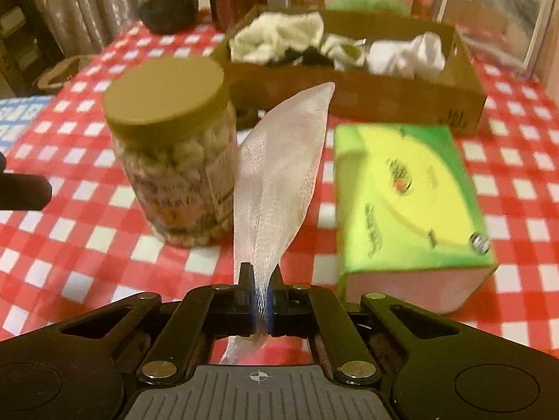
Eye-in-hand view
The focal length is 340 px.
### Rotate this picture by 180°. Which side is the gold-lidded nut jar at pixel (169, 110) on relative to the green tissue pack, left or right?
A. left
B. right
B

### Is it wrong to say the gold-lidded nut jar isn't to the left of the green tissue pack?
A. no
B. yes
B

